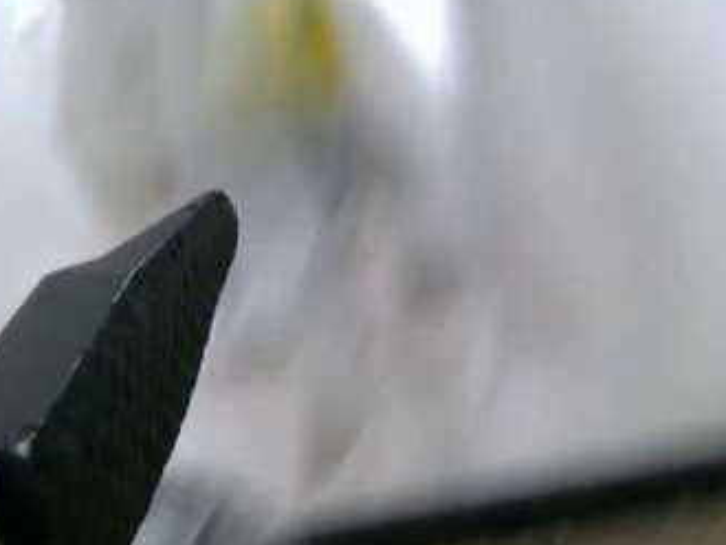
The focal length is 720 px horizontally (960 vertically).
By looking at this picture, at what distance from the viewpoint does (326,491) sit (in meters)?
0.621

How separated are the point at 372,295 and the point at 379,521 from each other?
0.176 metres

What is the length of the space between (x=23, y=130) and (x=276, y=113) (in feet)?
0.615

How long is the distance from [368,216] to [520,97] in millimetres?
120

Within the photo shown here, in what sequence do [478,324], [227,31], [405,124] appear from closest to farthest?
[405,124] < [227,31] < [478,324]

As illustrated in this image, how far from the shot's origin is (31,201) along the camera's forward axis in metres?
0.545

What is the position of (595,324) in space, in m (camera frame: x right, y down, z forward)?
(0.172, 0.029, 0.513)

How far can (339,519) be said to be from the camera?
63.1cm

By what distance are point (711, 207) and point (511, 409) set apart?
0.628 feet

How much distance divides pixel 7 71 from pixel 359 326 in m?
0.273

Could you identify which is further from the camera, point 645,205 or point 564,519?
point 564,519

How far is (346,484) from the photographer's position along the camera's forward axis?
0.614 m

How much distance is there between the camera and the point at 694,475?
1.811 ft

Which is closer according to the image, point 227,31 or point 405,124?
point 405,124

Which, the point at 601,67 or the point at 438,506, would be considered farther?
the point at 438,506

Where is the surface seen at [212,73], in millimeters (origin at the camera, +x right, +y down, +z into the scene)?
(-94, -95, 462)

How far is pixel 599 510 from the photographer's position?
573mm

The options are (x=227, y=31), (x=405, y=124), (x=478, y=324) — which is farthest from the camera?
(x=478, y=324)

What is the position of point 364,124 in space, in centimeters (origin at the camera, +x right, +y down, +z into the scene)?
(0.2, -7.0, 44.9)

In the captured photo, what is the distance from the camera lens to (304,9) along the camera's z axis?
16.92 inches

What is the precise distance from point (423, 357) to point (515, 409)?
8.1 cm

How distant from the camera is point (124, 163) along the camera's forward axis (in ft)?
1.662

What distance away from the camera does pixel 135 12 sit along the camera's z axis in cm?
44.9
